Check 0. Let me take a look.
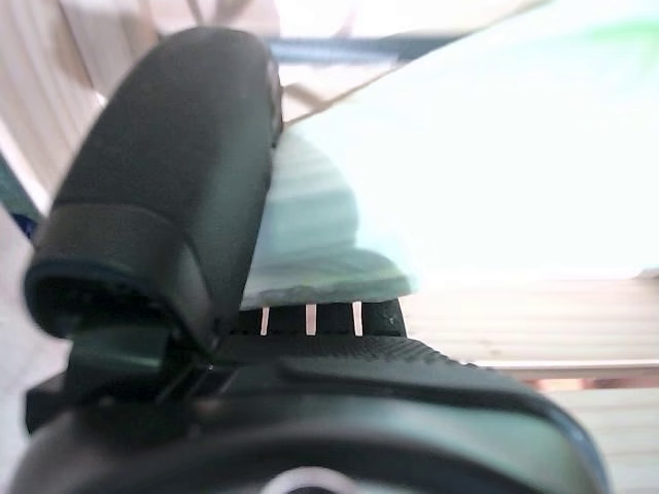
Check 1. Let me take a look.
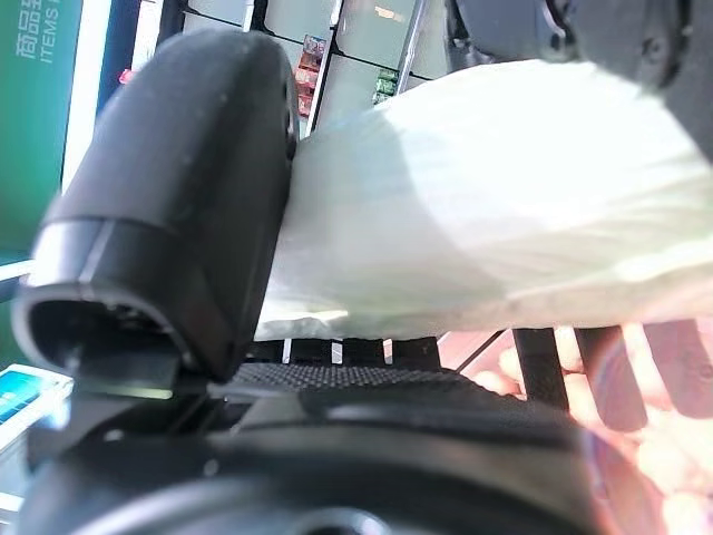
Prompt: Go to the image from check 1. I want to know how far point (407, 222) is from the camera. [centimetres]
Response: 8.0

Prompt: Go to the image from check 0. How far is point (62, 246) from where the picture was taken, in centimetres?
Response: 4.1

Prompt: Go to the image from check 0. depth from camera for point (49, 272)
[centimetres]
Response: 4.1

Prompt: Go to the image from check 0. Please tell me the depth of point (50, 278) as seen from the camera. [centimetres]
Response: 4.2

